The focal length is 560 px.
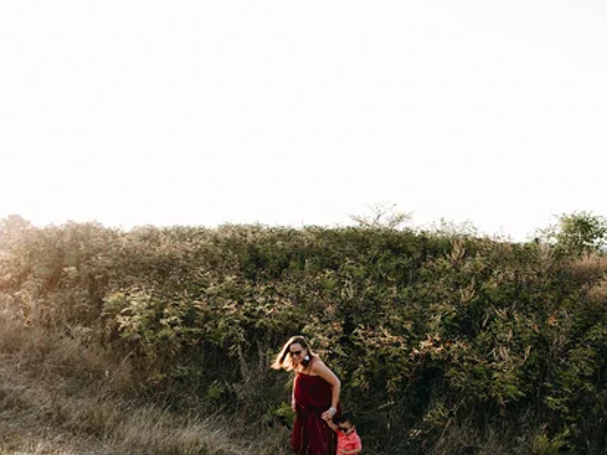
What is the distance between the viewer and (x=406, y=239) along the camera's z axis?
41.4 ft

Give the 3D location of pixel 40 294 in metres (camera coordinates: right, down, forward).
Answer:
(-6.02, 1.55, 13.43)

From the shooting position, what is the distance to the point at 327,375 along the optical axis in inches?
257

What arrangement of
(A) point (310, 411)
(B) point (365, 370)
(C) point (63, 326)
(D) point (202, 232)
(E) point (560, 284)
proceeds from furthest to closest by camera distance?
(D) point (202, 232) → (C) point (63, 326) → (E) point (560, 284) → (B) point (365, 370) → (A) point (310, 411)

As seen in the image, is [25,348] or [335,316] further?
[25,348]

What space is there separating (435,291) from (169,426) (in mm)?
4814

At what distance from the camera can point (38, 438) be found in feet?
24.9

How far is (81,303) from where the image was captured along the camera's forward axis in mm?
11970

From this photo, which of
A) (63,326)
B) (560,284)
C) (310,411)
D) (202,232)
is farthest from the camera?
(202,232)

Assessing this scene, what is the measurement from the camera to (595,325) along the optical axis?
794cm

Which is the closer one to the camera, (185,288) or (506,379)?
(506,379)

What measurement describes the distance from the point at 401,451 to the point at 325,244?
629 cm

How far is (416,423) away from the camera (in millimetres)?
7332

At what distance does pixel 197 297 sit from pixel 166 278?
5.28 ft

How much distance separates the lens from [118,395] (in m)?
9.06

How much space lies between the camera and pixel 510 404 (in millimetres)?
7290

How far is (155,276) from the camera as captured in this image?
12042mm

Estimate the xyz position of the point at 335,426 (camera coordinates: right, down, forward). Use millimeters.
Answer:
(383, 2335, 6501)

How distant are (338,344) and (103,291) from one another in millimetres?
6212

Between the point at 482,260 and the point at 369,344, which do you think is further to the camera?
the point at 482,260

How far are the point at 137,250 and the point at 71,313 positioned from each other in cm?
212

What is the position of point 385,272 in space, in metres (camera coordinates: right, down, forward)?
(1.64, 0.89, 10.98)

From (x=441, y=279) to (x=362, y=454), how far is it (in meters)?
4.05
